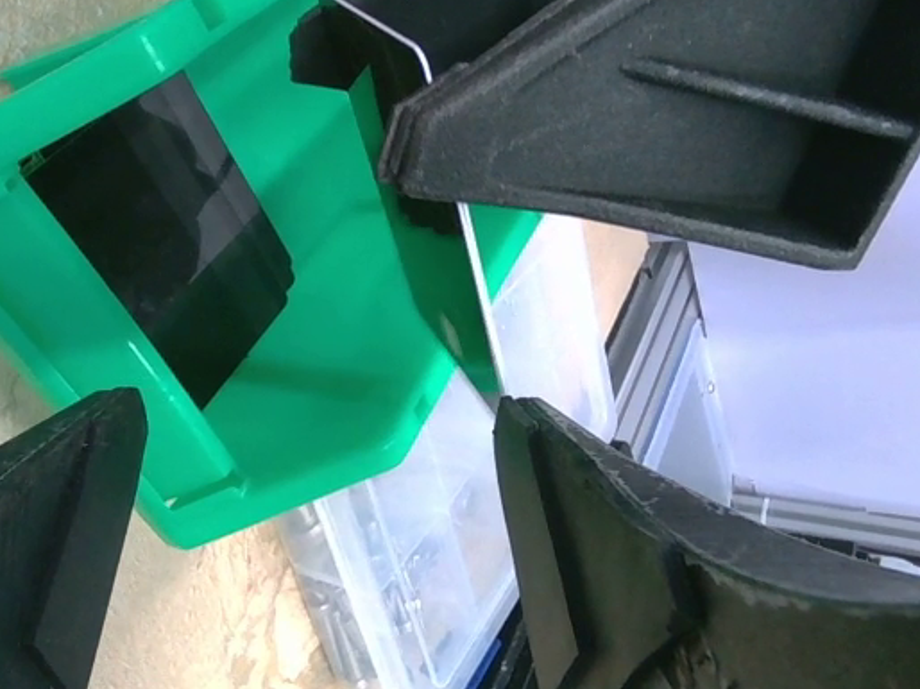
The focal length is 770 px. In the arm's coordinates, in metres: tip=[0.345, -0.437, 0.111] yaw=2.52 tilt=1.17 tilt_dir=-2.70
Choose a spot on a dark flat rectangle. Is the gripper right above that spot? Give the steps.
Dark flat rectangle: at (163, 244)
Going straight down, the gripper lands at: (157, 397)
Gap right in the image ≈ 0.023 m
Gap up in the image ≈ 0.042 m
Image right, in the arm's axes = (cos(yaw), sin(yaw)) = (cos(2.52), sin(2.52)) = (-0.813, 0.582)
Image up, in the arm's axes = (-sin(yaw), cos(yaw)) = (-0.582, -0.813)
Move = gap right · image right + gap up · image up = 0.023 · (-0.813, 0.582) + 0.042 · (-0.582, -0.813) = (-0.043, -0.021) m
Goal = tip + move = (0.345, -0.437) + (-0.043, -0.021) = (0.302, -0.458) m
Length of the move = √((-0.043)² + (-0.021)²) = 0.048 m
Lined up (within 0.02 m)? 0.048 ≥ 0.02, so no
